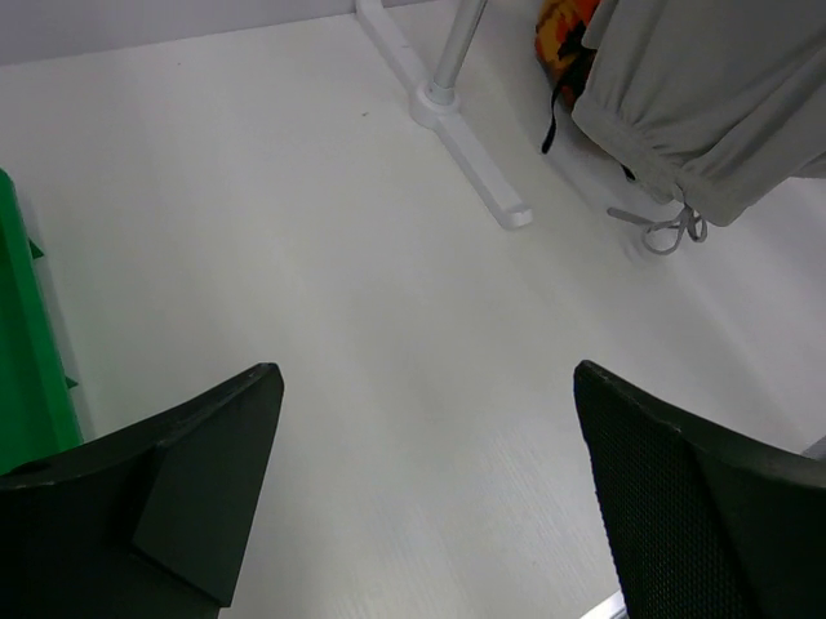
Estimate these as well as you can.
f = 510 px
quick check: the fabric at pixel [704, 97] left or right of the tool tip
right
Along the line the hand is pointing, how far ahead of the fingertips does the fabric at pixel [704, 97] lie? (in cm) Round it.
34
